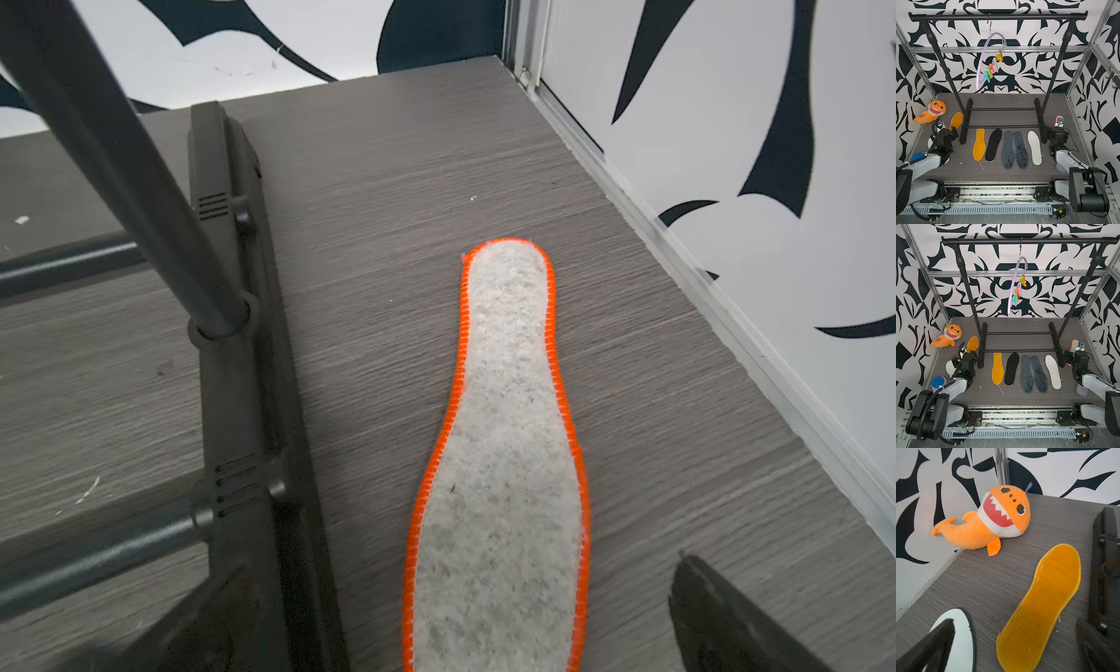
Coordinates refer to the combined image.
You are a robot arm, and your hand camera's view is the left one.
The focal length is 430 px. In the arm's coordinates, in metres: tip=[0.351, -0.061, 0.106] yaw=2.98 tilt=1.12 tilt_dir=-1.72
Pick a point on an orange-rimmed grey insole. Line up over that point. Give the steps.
Orange-rimmed grey insole: pixel (498, 476)
Where the gripper would land: (478, 622)
Error right in the image ≈ 0.009 m
Error up in the image ≈ 0.051 m
Image right, in the arm's axes = (cos(yaw), sin(yaw)) = (cos(2.98), sin(2.98)) = (-0.987, 0.161)
Image up, in the arm's axes = (-sin(yaw), cos(yaw)) = (-0.161, -0.987)
Move = error right × image right + error up × image up = 0.009 × (-0.987, 0.161) + 0.051 × (-0.161, -0.987) = (-0.017, -0.049) m
Target = tip + move = (0.351, -0.061) + (-0.017, -0.049) = (0.334, -0.110) m
Length of the move = √((-0.017)² + (-0.049)²) = 0.052 m
Lined up to begin with (within 0.02 m)? 0.052 ≥ 0.02, so no
